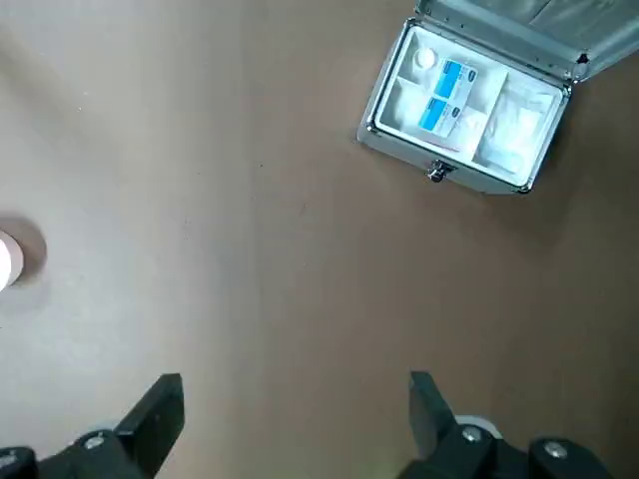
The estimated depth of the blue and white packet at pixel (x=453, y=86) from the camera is 0.524 m.
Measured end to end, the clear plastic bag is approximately 0.112 m.
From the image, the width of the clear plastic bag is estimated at 0.074 m.
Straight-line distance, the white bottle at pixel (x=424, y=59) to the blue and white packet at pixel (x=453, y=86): 0.058 m.
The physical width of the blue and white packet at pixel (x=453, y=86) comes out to 0.047 m.
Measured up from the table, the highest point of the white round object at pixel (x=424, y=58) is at 0.100 m.
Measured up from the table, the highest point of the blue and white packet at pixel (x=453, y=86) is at 0.118 m.
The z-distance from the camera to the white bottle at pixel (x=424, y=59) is 0.537 m.
